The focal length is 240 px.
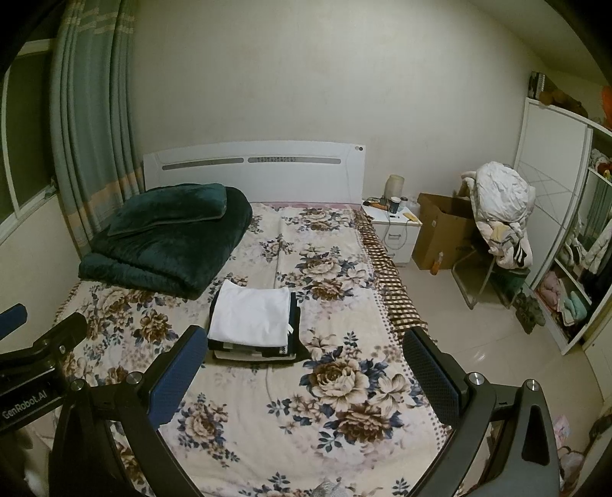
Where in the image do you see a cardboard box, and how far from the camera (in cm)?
(444, 229), 161.6 cm

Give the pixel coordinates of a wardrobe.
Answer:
[566, 229]

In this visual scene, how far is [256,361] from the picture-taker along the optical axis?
2.327ft

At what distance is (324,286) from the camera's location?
3.314ft

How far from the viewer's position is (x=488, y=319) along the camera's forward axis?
144.0 centimetres

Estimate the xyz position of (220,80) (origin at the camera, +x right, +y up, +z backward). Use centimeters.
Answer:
(-58.0, 126.4, -123.2)

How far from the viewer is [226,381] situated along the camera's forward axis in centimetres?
64.2

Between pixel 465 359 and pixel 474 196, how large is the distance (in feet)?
3.827

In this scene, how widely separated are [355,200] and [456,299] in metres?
1.163

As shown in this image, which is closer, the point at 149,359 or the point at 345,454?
the point at 345,454

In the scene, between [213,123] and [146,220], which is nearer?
[146,220]

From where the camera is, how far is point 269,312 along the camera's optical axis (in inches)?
26.92

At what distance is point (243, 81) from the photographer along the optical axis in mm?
1261

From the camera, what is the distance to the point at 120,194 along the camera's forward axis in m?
1.358

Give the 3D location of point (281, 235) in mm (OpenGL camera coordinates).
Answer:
(-120, 139, -1328)

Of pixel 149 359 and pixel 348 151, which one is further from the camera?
pixel 348 151

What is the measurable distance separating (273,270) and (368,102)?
137.6 centimetres

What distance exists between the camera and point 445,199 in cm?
188.1

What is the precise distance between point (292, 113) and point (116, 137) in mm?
1318

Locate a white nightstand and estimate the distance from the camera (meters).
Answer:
(394, 233), 1.655 meters
